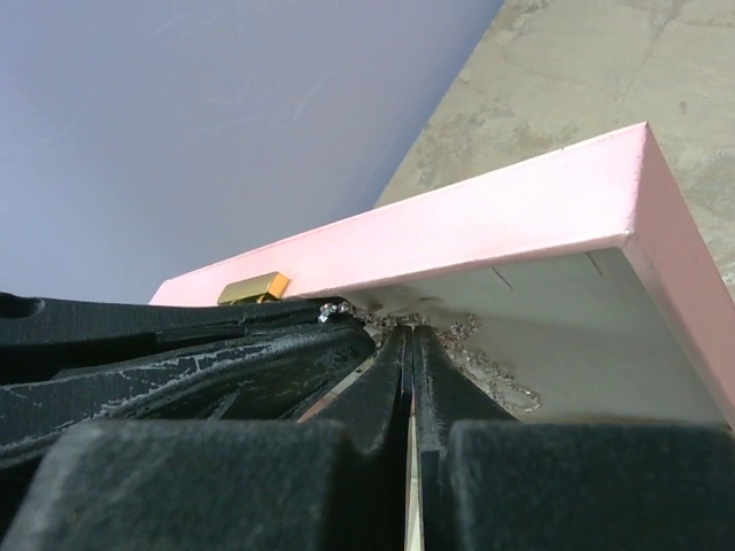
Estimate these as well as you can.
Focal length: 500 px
[request] Which one is deeper in the image, point <120, 121> or point <687, 321>?
[reply] point <120, 121>
[request] So how far away from us is point <580, 410> in this picture? Report lengths in mm.
[reply] 147
[request] is point <269, 269> behind point <123, 323> depth-wise
[reply] yes
[request] distance from point <123, 323> to point <580, 410>? Report lengths in mm.
[reply] 128
[request] Point <261, 94> — depth? Report lengths in mm.
[reply] 521
[request] Let me know whether point <110, 170> is farther from the camera than 1000 millimetres.
[reply] no
[request] Tell me the distance between point <110, 170> and point <120, 121>. Report lengths in mm.
[reply] 47
